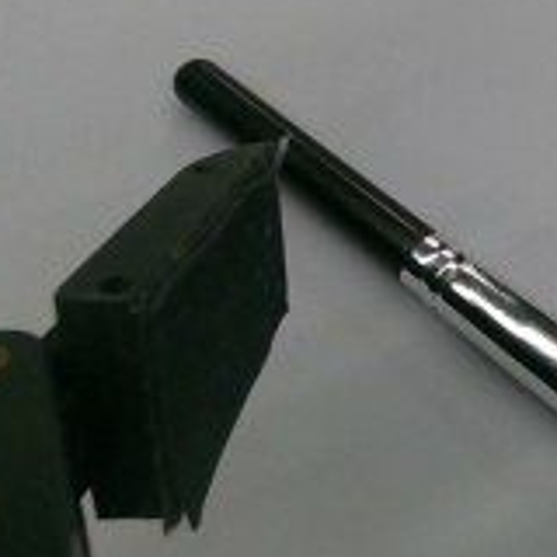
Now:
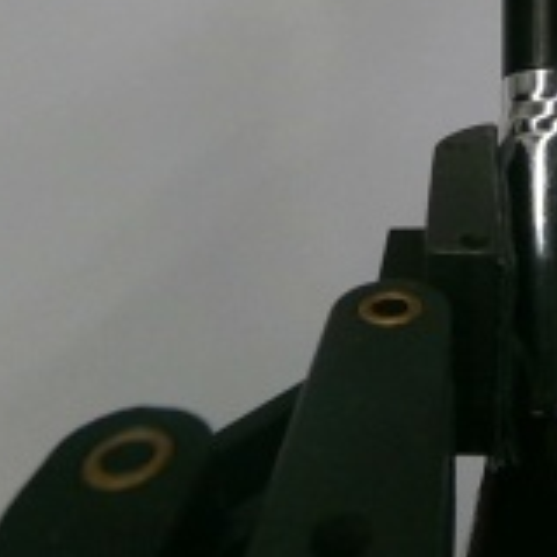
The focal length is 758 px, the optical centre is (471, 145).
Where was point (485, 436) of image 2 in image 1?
on the gripper
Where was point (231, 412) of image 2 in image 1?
out of view
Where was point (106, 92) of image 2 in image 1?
out of view
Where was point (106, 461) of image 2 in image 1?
on the gripper
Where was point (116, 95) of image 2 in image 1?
out of view
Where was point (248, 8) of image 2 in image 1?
out of view
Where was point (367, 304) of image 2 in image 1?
on the gripper
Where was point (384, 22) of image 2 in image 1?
out of view
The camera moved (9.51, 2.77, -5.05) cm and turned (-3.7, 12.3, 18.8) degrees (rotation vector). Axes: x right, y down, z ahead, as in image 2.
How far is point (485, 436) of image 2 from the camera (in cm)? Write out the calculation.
Same point in image 1: it moves with the camera, so can't triangulate
Depth by eye ≈ 7.8 cm
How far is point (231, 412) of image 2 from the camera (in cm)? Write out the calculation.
Same point in image 1: out of view, so can't triangulate
Depth by eye ≈ 16.8 cm
